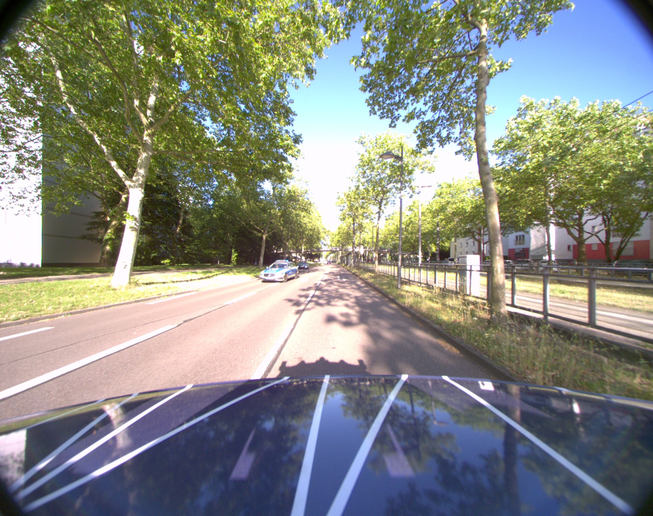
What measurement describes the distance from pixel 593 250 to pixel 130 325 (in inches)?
2184

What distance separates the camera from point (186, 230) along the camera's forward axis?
33.7 metres

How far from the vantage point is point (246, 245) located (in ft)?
156

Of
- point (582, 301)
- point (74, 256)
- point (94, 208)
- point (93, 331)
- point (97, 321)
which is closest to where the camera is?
point (93, 331)

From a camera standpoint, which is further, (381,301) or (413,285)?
(413,285)

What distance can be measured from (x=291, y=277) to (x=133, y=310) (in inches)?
410

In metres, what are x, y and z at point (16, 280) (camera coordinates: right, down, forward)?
(-16.10, 1.02, 11.86)

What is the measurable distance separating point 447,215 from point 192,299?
97.9 feet

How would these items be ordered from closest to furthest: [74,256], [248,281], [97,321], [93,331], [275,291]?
[93,331]
[97,321]
[275,291]
[248,281]
[74,256]

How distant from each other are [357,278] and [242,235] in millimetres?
31016

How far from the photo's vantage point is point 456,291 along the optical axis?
264 inches

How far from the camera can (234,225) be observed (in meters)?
41.9

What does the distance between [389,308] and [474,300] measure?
2594 mm

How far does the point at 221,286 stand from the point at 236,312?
8223mm

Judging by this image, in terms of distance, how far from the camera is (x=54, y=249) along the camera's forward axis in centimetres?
2391

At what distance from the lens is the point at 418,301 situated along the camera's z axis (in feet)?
22.5

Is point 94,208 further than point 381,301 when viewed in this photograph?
Yes

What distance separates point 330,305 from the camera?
848 cm

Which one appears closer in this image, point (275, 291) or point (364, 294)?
point (364, 294)

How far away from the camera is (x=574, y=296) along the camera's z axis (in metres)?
9.57

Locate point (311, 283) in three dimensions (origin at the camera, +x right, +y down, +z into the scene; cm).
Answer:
(-118, 163, 1642)

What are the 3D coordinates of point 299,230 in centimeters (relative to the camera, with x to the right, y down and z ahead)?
(-481, -522, 3940)

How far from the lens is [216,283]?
15809mm
